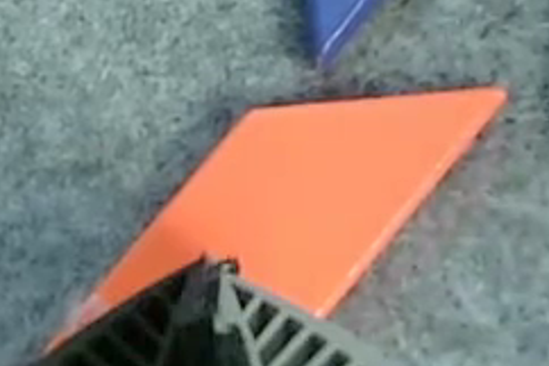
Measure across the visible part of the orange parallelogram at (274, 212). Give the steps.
Real size ~ 2.5 cm
Edges: (209, 156), (355, 282)
Size in the image = sqrt((355 - 209)**2 + (282 - 156)**2) = 193 px
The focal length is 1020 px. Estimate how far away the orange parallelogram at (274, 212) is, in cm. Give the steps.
Distance = focal length * real size / size in the image = 1020 * 2.5 / 193 = 13.2 cm
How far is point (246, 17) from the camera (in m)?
0.146
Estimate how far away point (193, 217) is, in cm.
13.3
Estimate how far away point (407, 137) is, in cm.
13.2
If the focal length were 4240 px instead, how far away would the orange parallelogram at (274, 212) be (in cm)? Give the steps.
Distance = focal length * real size / size in the image = 4240 * 2.5 / 193 = 54.9 cm
